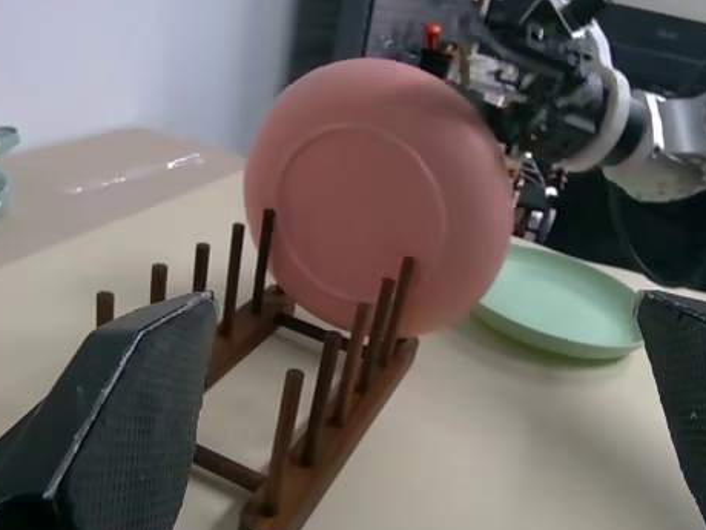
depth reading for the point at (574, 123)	34.9 centimetres
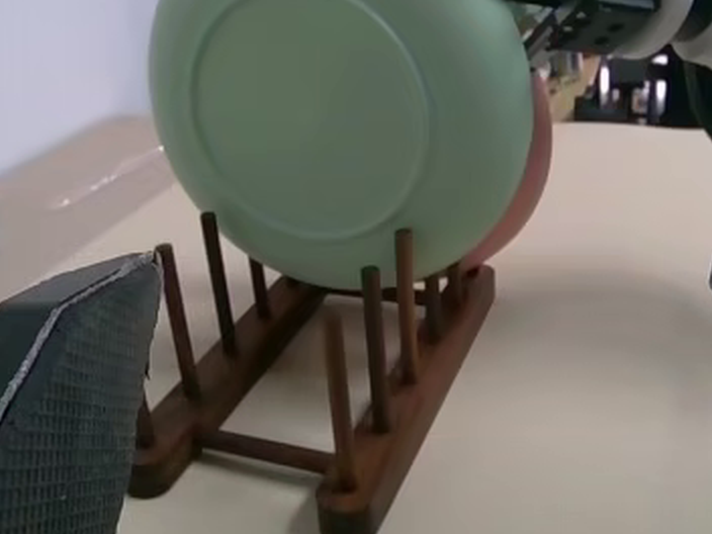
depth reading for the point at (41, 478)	7.0 centimetres
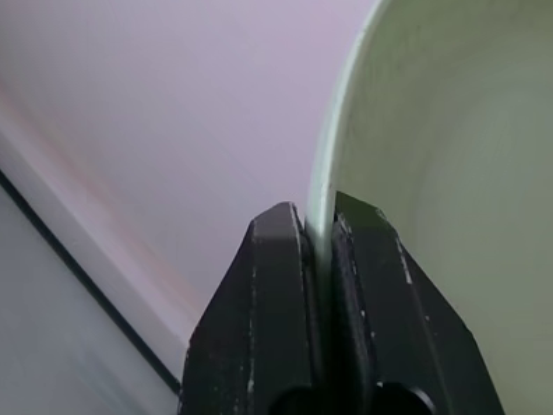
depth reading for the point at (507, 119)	14.7 centimetres
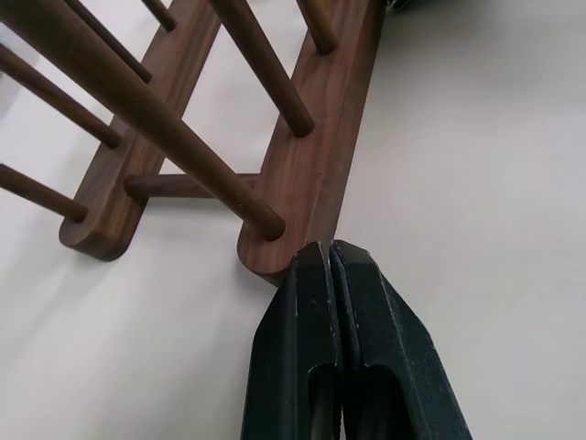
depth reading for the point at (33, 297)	15.9 centimetres
